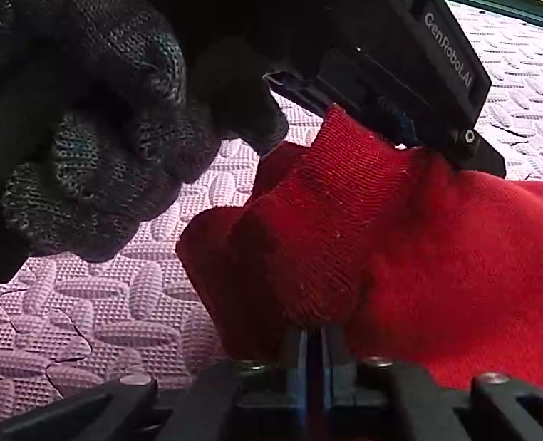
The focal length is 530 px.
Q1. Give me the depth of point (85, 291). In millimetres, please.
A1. Approx. 229 mm

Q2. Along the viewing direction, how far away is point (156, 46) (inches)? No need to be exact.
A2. Approx. 5 in

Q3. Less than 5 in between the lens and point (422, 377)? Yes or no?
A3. Yes

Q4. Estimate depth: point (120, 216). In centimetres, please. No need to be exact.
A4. Approx. 14 cm

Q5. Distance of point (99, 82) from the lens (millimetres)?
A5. Approx. 128 mm

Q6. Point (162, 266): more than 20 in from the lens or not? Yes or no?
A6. No

